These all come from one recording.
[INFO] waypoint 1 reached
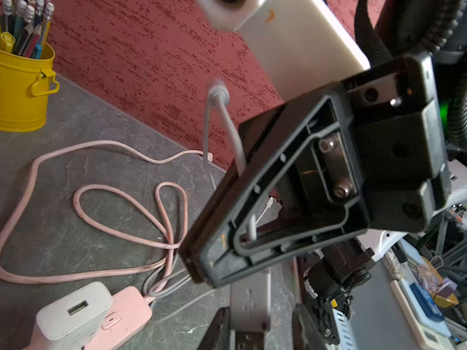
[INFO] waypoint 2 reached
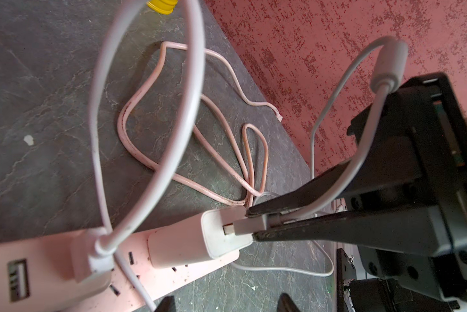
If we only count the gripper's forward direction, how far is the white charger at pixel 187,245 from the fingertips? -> Approx. 35 millimeters.
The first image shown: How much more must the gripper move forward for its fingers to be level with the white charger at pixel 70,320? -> Approx. 51 millimeters.
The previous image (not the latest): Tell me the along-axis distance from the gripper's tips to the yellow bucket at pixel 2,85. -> Approx. 270 millimeters.
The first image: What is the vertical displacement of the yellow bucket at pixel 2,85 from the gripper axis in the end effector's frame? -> 62 millimeters up.
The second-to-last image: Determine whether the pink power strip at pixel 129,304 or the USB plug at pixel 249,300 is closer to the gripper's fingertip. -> The USB plug.
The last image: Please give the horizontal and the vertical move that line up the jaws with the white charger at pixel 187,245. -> 22 millimeters left / 0 millimeters up.
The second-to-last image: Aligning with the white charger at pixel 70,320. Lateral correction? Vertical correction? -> 145 millimeters left / 77 millimeters down.
